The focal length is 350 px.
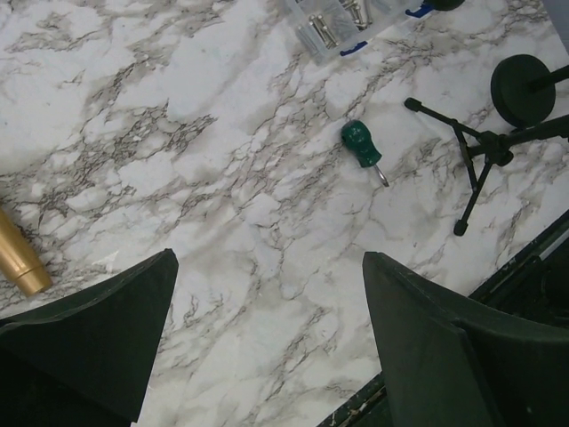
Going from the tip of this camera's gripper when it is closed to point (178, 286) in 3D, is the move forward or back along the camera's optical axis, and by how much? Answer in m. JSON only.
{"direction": "forward", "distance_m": 0.237}

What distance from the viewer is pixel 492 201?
1.653ft

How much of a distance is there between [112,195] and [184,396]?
23.4cm

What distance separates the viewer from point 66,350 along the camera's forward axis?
0.07 meters

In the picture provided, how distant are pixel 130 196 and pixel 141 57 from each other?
0.518 ft

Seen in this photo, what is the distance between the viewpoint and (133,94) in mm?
385

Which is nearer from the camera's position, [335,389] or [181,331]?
[181,331]

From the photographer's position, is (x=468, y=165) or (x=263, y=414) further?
(x=468, y=165)

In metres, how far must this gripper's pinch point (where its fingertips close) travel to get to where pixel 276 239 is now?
0.27

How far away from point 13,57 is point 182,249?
0.863 ft

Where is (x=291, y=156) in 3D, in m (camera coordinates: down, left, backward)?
(-0.076, -0.005, -0.428)

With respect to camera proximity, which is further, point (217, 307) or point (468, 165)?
point (468, 165)

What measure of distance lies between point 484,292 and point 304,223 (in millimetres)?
286

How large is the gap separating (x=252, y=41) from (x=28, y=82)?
0.25 meters

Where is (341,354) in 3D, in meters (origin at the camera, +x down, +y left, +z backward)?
(0.170, -0.068, -0.432)

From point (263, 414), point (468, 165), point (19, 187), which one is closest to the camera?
point (19, 187)

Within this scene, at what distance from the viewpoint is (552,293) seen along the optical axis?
49.1 centimetres

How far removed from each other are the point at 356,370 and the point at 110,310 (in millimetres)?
404

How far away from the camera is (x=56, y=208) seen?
14.15 inches

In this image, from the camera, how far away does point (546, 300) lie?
501 mm

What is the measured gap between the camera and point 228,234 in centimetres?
40.3

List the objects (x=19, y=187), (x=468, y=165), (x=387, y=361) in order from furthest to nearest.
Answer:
(x=468, y=165) → (x=19, y=187) → (x=387, y=361)

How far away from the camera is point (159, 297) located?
0.13 metres

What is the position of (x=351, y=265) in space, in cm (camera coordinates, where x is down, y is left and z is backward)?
(6.0, -8.2, -44.1)

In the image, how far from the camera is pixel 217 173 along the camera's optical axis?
404 mm

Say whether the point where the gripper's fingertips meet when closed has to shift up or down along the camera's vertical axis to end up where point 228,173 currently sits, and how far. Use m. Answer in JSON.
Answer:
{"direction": "up", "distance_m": 0.071}

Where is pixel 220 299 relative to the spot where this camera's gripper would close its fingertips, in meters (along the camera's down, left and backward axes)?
(0.074, 0.069, -0.248)
